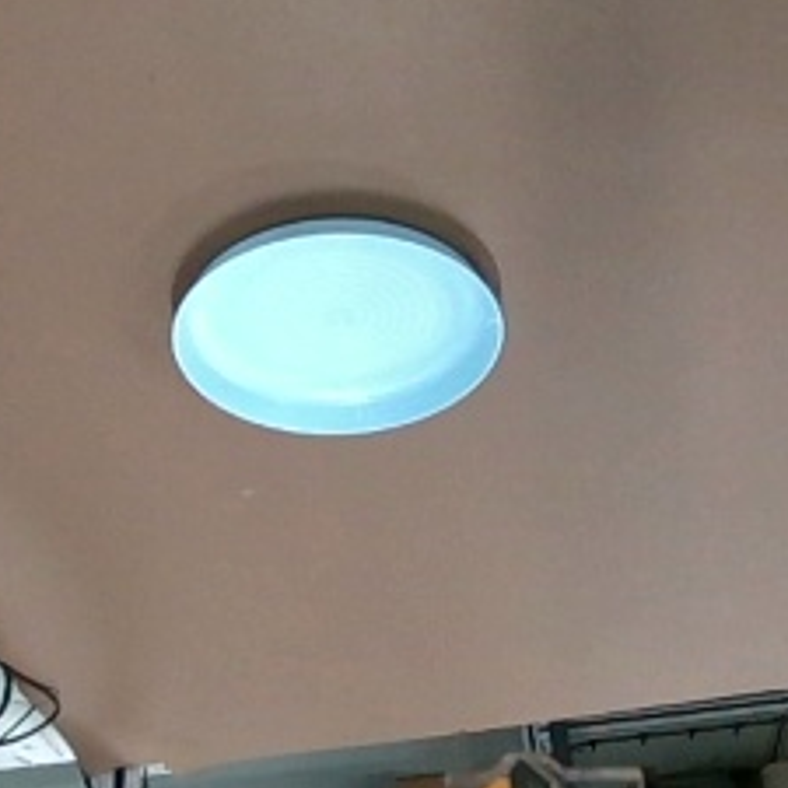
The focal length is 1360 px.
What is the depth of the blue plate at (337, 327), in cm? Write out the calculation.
True size ≈ 18.8 cm
Edges: (173, 327), (506, 327)
Size in the image = 506 - 173 = 333 px
Distance = focal length × true size / size in the image = 1360 × 18.8 / 333 = 76.8 cm
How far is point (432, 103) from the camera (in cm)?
65.7
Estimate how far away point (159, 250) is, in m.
0.728
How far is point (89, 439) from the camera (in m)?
0.872
